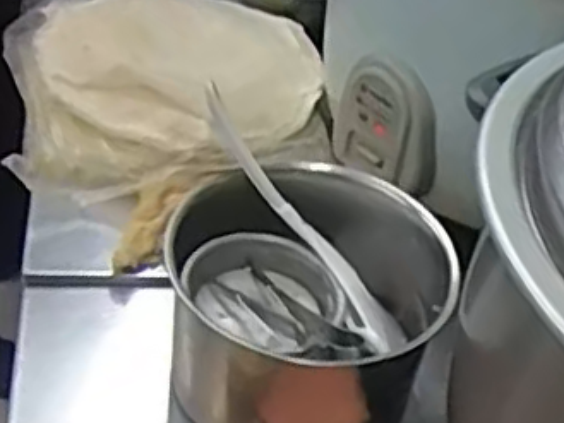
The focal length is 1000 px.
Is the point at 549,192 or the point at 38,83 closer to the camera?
the point at 549,192

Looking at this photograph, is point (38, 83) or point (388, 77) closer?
point (388, 77)

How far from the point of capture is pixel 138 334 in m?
0.762

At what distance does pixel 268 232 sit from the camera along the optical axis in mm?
722

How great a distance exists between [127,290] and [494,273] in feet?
1.056

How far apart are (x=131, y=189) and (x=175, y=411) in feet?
0.675

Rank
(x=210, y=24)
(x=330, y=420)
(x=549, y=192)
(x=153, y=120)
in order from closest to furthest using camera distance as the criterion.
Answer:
(x=549, y=192)
(x=330, y=420)
(x=153, y=120)
(x=210, y=24)

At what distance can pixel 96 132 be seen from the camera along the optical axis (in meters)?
0.867

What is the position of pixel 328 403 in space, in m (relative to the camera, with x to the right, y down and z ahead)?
(0.032, 0.133, 0.694)

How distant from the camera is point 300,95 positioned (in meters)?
0.967

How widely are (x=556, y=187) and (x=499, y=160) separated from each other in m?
0.032

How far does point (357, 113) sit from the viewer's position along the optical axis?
0.841 meters

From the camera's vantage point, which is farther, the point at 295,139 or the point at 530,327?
the point at 295,139

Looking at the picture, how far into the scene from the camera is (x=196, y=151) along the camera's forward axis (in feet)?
2.842

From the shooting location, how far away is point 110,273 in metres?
0.798

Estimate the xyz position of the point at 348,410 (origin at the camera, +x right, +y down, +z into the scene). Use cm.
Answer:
(4.6, 13.7, 69.3)

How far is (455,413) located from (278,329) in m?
0.127

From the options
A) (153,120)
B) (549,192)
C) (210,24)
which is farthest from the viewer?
(210,24)

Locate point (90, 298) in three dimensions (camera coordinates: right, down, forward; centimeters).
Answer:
(-15.3, 7.0, 79.0)

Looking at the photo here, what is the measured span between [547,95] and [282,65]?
0.396m

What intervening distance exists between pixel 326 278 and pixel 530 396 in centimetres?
17.6

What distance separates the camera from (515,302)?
0.582 m

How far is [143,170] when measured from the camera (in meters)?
0.858
